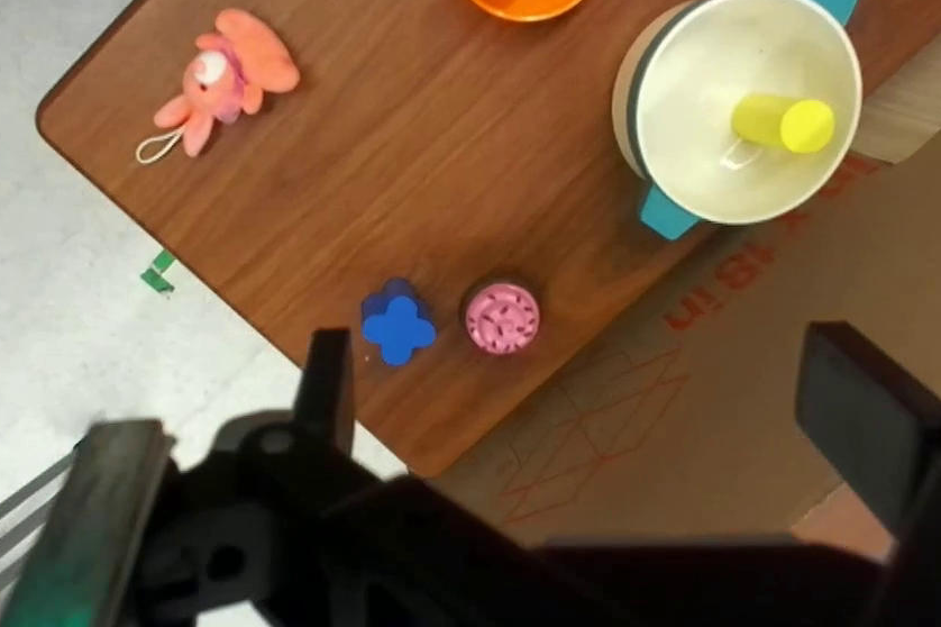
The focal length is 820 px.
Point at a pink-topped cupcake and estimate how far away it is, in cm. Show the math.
Position in the image: (500, 314)
Opposite edges: (464, 317), (539, 317)
Span in the image = 539 - 464 = 75 px
Real span: about 4.4 cm
Depth = focal length * real span / span in the image = 820 * 4.4 / 75 = 48.1 cm
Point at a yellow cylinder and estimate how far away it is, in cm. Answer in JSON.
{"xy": [784, 123], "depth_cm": 44.0}
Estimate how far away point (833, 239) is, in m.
0.48
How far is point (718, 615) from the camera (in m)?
0.09
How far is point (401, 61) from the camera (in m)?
0.47
